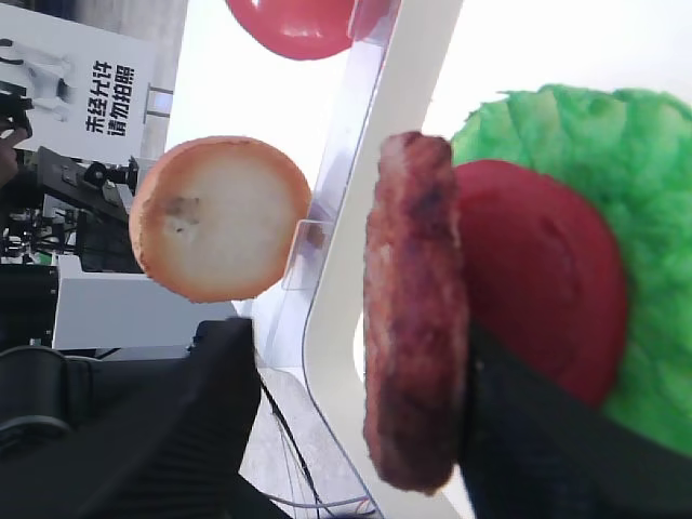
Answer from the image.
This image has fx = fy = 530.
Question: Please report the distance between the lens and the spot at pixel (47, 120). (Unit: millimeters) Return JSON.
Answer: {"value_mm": 2701}

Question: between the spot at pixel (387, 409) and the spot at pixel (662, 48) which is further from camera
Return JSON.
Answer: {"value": "spot at pixel (662, 48)"}

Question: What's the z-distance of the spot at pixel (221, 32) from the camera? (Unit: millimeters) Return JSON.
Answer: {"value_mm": 499}

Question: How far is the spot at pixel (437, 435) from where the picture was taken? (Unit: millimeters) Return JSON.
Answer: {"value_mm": 98}

